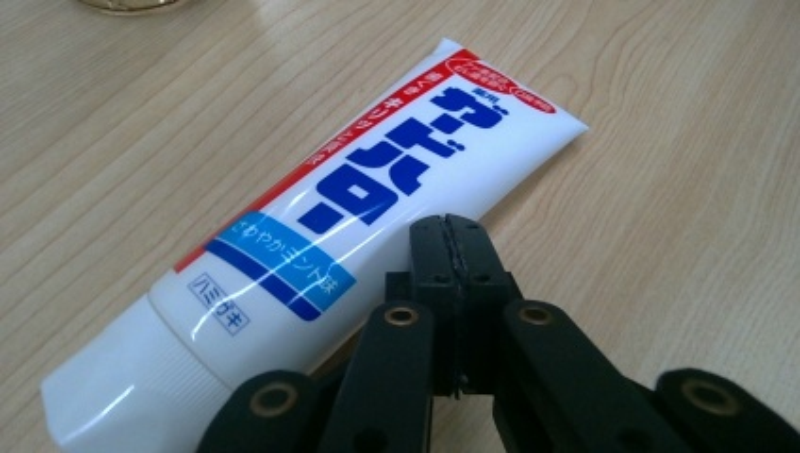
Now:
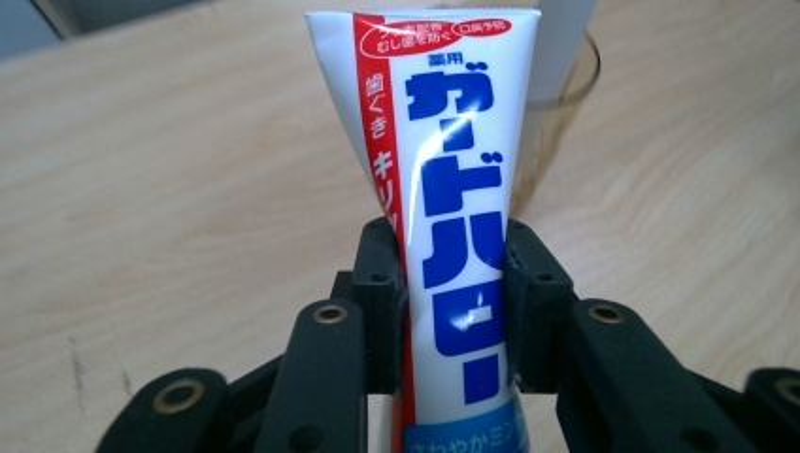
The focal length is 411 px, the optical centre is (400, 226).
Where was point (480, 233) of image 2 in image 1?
moved
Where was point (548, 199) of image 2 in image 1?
out of view
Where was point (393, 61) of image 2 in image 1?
moved
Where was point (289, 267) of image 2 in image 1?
out of view
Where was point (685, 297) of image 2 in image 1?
[465, 24]
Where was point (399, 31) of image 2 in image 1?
moved
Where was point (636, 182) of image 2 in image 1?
out of view
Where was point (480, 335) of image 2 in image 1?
moved
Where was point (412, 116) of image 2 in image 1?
moved
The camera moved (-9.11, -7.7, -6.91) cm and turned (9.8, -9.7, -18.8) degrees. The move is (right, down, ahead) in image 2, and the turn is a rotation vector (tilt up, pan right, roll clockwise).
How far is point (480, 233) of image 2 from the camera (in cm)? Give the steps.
In image 1: it moved, so can't triangulate
Depth by eye ~ 8.7 cm
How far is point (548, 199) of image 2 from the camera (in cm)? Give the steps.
In image 1: out of view, so can't triangulate
Depth by eye ~ 26.9 cm
